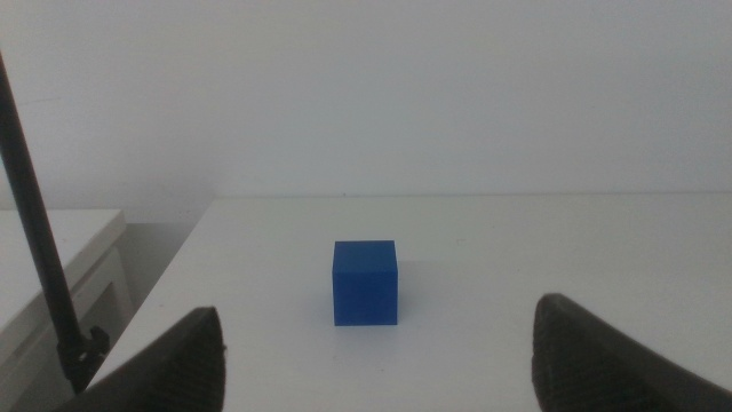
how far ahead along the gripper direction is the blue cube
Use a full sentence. Along the gripper's pointing direction, the blue cube lies ahead of the fingertips by 0.273 m.
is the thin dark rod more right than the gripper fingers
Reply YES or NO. NO
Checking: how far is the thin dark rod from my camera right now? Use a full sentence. The estimated depth of the thin dark rod from the camera is 0.450 m.
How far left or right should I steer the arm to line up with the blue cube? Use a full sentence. The horizontal offset in the image from the tool tip to the blue cube is 0.005 m left.
